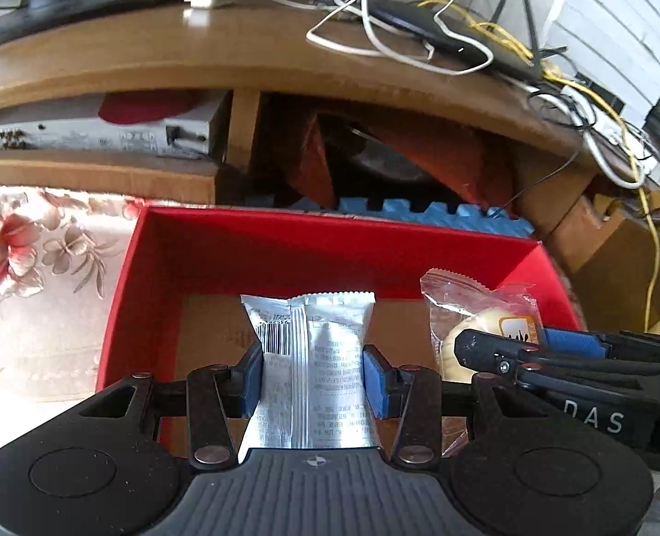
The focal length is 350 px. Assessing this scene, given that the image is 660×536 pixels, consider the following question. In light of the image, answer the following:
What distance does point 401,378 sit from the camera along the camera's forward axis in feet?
0.329

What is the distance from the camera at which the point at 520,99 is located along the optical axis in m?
0.292

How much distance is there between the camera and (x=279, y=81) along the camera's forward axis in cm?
19.5

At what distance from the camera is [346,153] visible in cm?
34.8

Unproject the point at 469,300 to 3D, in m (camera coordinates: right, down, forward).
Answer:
(0.073, 0.017, 0.169)

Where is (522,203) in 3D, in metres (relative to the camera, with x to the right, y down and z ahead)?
(0.299, -0.101, 0.470)

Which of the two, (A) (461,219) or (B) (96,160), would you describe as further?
(A) (461,219)

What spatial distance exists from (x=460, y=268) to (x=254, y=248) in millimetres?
151

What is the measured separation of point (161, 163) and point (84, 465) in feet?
0.741

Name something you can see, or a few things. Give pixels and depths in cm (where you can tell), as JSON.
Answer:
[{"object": "cake", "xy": [481, 318], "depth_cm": 16.2}, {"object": "floral cloth", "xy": [39, 286], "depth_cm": 18.9}, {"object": "cardboard carton", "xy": [616, 247]}, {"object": "open red box", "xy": [331, 243], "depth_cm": 21.0}, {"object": "silver snack packet", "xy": [311, 358], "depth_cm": 13.2}]

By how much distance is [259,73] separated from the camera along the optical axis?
0.619ft

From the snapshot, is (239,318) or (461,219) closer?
(239,318)

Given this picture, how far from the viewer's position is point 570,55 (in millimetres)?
448

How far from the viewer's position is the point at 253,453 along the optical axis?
6.1 cm

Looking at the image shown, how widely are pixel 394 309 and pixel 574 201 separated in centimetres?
34.6

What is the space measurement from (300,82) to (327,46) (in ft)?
0.243

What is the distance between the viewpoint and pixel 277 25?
0.863 ft

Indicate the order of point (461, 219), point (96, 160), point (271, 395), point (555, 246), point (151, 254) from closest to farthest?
point (271, 395) → point (151, 254) → point (96, 160) → point (461, 219) → point (555, 246)
